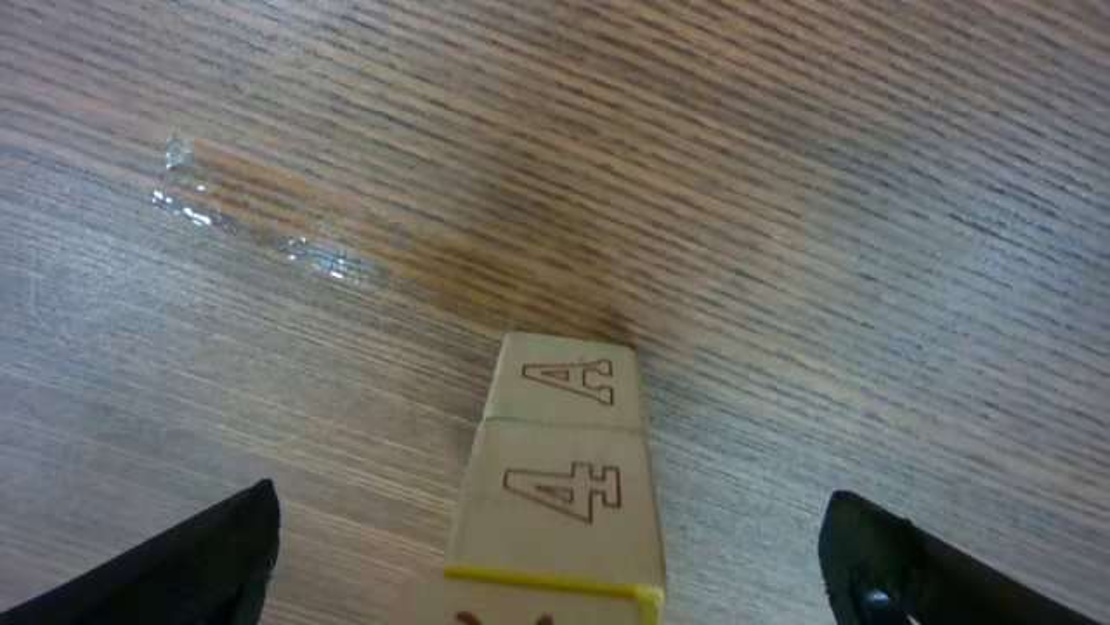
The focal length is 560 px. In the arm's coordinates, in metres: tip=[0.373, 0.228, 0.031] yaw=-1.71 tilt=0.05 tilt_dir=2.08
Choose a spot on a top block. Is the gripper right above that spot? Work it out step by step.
Top block: pixel (564, 379)
Spot straight below the gripper: (557, 383)
Gap right in the image ~ 0.002 m
Gap up in the image ~ 0.011 m
Image right, in the arm's axes = (cos(yaw), sin(yaw)) = (cos(-1.71), sin(-1.71)) = (-0.139, -0.990)
Image up, in the arm's axes = (-sin(yaw), cos(yaw)) = (0.990, -0.139)
Move = gap right * image right + gap up * image up = 0.002 * (-0.139, -0.990) + 0.011 * (0.990, -0.139) = (0.011, -0.004) m
Target = tip + move = (0.373, 0.228) + (0.011, -0.004) = (0.384, 0.224) m
Length of the move = sqrt(0.011**2 + (-0.004)**2) = 0.012 m
Lined up (within 0.02 m)? 0.012 < 0.02, so yes
